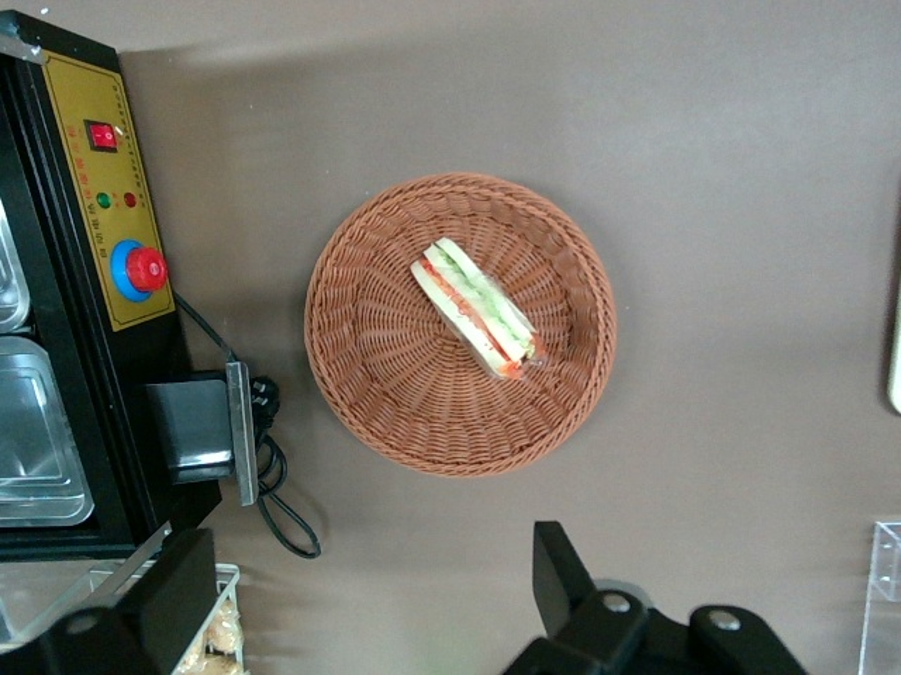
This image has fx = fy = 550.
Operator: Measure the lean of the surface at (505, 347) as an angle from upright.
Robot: ~58 degrees
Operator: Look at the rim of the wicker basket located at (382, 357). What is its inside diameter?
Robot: ~273 mm
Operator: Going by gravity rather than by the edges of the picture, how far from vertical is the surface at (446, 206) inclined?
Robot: ~35 degrees
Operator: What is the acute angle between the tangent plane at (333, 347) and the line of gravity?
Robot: ~33 degrees
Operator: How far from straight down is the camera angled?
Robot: ~16 degrees
